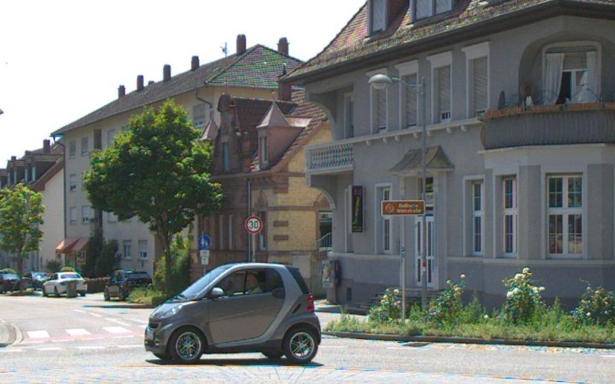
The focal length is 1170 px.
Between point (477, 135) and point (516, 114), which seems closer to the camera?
point (516, 114)

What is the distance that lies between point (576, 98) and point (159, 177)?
28.3 meters

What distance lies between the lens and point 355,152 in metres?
42.2

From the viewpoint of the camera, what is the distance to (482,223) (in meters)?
35.2

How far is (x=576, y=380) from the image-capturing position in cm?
1595

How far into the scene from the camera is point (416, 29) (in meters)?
38.6

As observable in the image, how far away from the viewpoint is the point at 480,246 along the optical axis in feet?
116

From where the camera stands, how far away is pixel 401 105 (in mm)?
39153

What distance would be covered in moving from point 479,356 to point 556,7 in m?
13.0

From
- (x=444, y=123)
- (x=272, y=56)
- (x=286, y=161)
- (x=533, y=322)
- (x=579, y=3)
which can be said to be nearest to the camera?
(x=533, y=322)

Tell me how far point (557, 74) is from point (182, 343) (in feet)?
60.1

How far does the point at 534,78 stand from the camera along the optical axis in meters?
33.4

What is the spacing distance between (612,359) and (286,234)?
32.4 metres

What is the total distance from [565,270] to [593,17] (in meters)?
6.58

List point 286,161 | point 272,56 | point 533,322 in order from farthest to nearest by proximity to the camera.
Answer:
point 272,56 > point 286,161 > point 533,322

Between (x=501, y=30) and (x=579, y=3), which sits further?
(x=501, y=30)

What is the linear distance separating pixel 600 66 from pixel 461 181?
5.52m

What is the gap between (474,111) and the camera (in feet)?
117

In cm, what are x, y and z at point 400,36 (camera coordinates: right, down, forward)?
(312, -493, 3925)

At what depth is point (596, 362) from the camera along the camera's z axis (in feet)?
64.3

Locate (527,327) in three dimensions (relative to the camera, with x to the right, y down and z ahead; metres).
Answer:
(4.47, 2.61, 23.56)

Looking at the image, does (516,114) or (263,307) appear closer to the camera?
(263,307)

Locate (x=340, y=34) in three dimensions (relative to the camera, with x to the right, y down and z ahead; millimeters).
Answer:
(1262, -5808, 45805)
